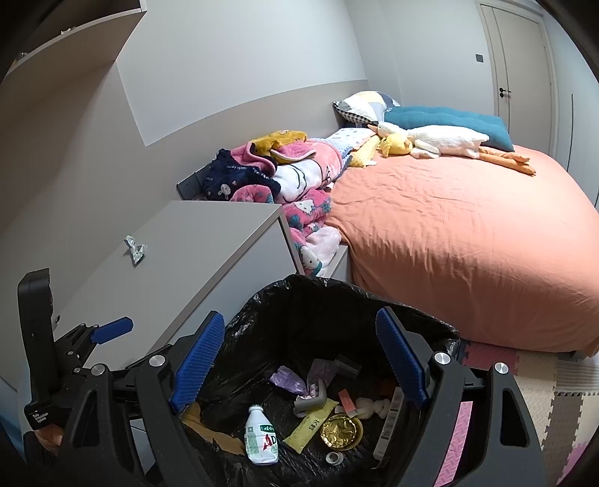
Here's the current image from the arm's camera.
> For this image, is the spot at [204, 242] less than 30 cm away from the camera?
No.
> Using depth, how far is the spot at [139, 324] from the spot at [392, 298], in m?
0.781 m.
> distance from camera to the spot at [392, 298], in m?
0.790 m.
